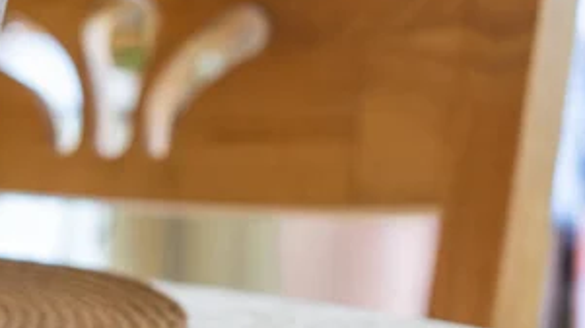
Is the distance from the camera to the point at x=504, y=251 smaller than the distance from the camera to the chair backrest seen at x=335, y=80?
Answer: yes
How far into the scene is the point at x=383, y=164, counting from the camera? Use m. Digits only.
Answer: 0.970
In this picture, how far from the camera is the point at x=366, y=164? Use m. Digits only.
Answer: 0.979
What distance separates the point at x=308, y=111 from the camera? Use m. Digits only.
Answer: 0.994
